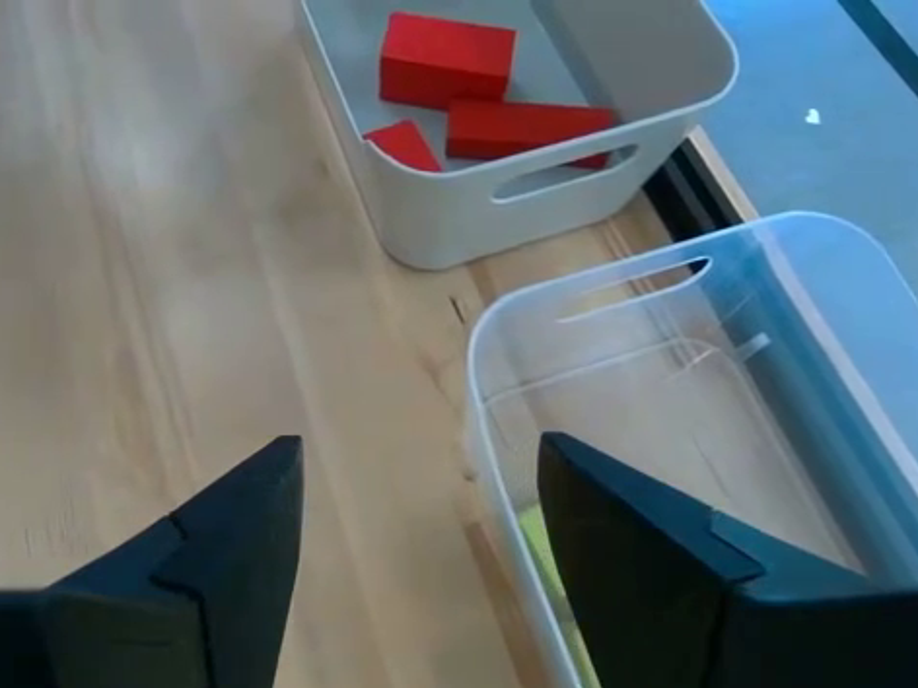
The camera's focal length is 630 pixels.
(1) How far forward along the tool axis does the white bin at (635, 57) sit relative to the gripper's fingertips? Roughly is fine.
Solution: I'd say 21 cm.
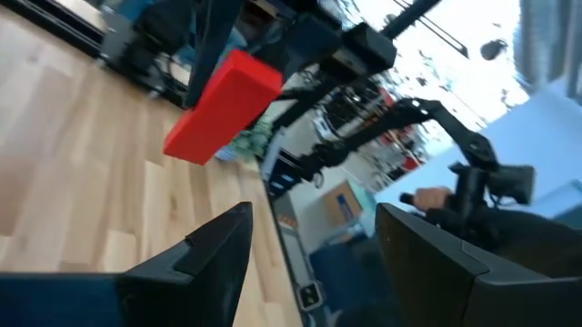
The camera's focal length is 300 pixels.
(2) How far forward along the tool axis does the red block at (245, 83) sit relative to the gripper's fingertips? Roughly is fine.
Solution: I'd say 8 cm.
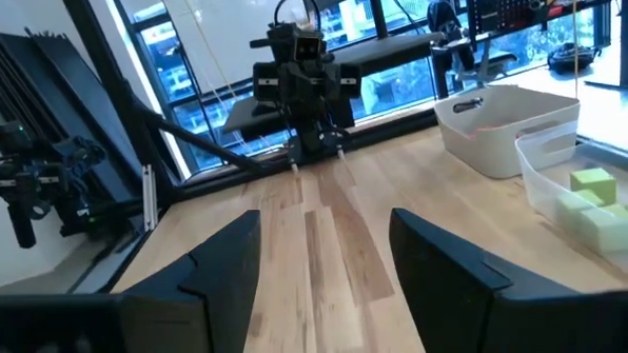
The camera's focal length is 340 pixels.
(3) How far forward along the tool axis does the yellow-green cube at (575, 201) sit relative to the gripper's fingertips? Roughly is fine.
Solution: I'd say 19 cm.
